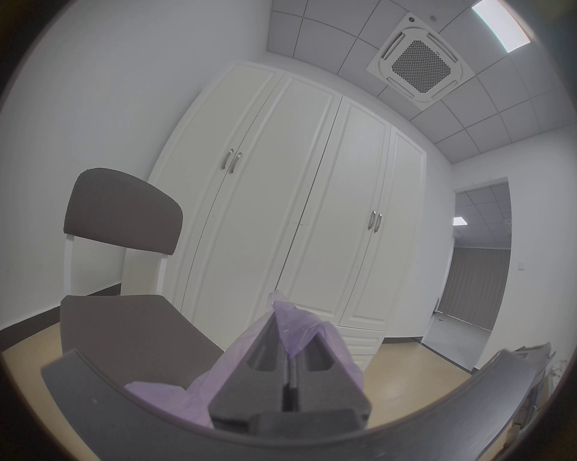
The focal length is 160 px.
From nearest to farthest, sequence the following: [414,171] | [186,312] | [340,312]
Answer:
[186,312] → [340,312] → [414,171]

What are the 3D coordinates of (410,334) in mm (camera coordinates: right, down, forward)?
(1656, 1399, 1512)

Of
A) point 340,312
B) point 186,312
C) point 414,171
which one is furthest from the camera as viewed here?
point 414,171

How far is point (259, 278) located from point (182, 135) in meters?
0.828

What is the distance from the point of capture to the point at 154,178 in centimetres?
60.5

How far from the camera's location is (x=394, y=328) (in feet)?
4.773

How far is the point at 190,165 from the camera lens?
2.092 ft

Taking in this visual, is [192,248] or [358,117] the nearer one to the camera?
[192,248]

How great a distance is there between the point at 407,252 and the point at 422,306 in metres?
1.537

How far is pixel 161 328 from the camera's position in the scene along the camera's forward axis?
1.007ft

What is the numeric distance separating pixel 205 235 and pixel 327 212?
580 millimetres

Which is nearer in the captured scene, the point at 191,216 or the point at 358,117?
the point at 191,216

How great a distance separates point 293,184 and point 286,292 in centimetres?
50.4

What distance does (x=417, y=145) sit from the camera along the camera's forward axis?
2.816ft

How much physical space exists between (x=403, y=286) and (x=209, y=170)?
4.187 feet

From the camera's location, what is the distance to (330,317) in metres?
0.737

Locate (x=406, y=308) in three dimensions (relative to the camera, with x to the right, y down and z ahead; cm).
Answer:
(144.5, 93.9, 148.4)

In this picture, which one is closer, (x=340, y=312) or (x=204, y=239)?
(x=204, y=239)

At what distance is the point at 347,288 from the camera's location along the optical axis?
29.80 inches

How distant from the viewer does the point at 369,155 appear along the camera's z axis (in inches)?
31.21

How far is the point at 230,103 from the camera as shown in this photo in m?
0.671

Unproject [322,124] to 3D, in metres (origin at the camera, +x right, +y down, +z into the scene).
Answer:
(0.193, -0.592, 0.748)

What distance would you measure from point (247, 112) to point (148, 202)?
65.9 cm
